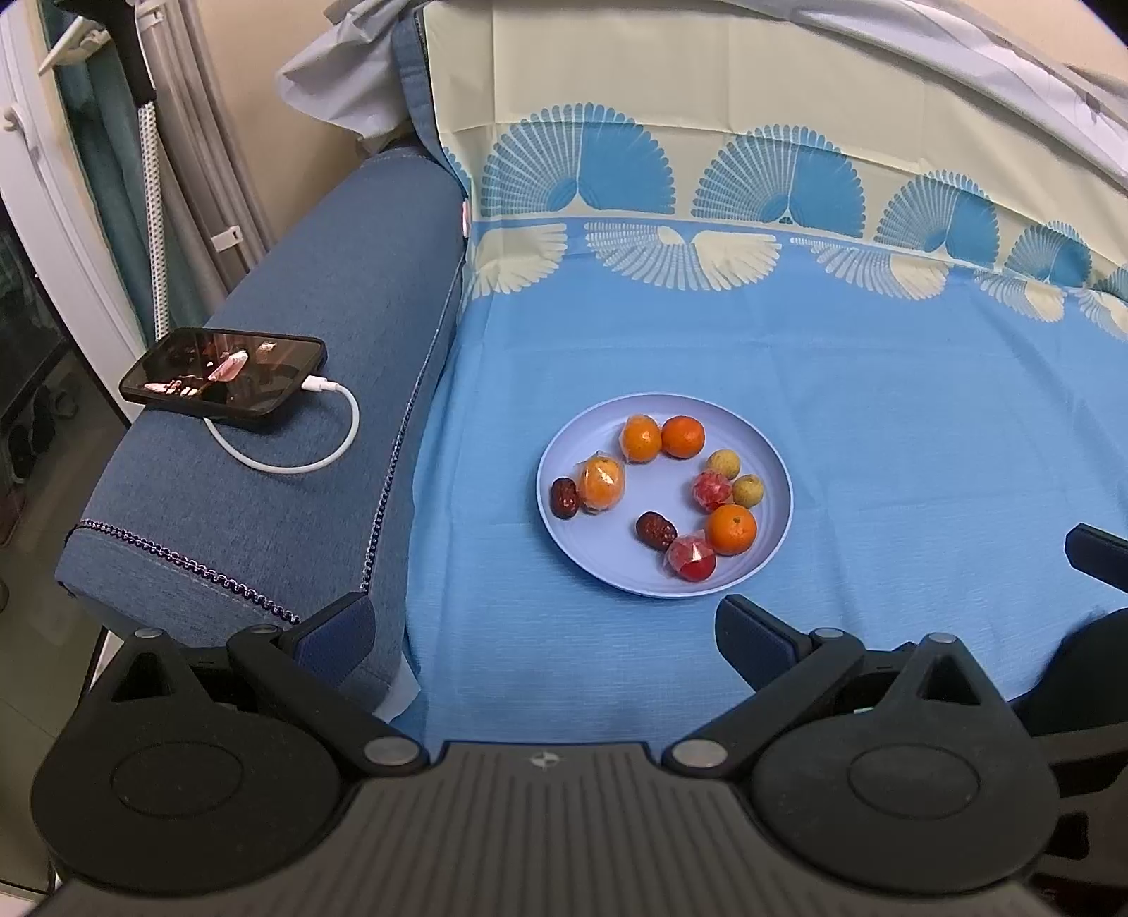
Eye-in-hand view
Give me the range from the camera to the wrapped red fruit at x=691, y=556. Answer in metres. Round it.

0.35 metres

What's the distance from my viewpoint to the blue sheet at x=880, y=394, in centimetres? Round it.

47 centimetres

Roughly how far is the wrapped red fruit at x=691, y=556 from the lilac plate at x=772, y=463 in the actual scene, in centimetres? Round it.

12 centimetres

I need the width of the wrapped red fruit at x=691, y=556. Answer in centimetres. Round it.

3 centimetres

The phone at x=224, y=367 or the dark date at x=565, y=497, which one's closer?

the phone

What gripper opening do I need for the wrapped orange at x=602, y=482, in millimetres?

36 millimetres

